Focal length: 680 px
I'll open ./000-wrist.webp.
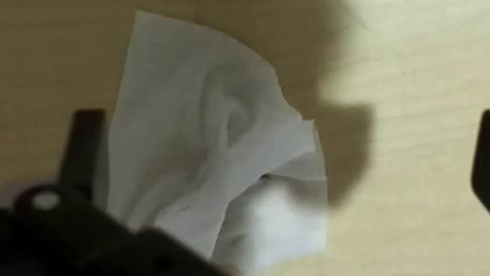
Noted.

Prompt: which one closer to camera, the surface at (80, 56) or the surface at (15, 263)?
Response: surface at (15, 263)

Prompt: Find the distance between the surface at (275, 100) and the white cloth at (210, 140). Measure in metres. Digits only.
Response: 0.03

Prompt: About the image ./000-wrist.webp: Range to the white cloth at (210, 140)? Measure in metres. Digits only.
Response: 0.30

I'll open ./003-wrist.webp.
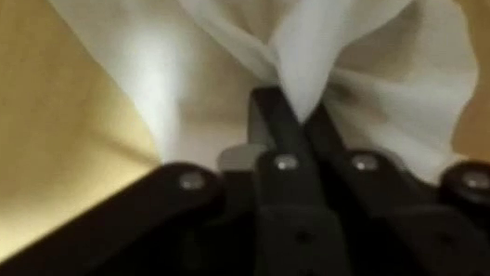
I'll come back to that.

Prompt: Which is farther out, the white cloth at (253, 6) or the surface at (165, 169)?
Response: white cloth at (253, 6)

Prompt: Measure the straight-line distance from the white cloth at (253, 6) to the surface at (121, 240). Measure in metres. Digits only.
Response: 0.07

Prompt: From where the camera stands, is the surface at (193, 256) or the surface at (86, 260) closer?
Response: surface at (86, 260)

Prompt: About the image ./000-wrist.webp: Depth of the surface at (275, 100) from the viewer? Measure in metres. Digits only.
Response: 0.30

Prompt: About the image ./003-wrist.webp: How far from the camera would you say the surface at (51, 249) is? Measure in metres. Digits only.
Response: 0.10

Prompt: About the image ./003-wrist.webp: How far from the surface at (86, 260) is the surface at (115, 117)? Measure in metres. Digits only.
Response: 0.10

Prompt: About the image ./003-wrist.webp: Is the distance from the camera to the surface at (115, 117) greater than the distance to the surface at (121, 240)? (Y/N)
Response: Y.

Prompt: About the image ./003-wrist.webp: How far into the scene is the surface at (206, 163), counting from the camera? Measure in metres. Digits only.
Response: 0.18

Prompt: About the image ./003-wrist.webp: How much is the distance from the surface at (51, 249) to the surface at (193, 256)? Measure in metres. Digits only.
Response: 0.03

